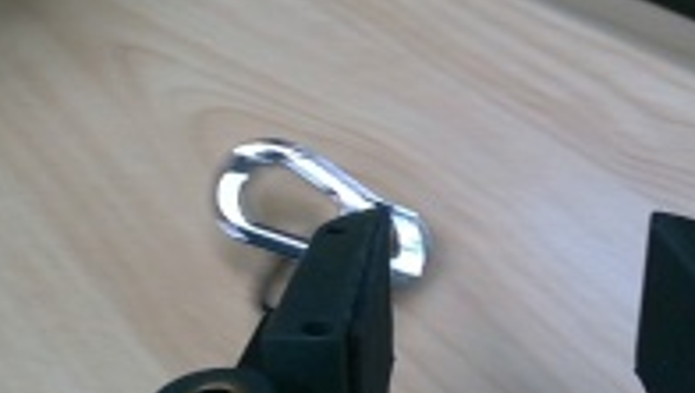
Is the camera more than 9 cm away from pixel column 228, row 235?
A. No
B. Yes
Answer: B
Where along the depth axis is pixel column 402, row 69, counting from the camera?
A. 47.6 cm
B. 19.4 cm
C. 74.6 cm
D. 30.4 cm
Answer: B
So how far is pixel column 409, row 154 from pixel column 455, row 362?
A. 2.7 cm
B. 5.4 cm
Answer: B
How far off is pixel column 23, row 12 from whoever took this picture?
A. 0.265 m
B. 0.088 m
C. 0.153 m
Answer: A
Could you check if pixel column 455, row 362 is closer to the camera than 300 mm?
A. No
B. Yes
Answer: B
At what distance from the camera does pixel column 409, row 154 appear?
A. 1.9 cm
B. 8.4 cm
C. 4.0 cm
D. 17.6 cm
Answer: D
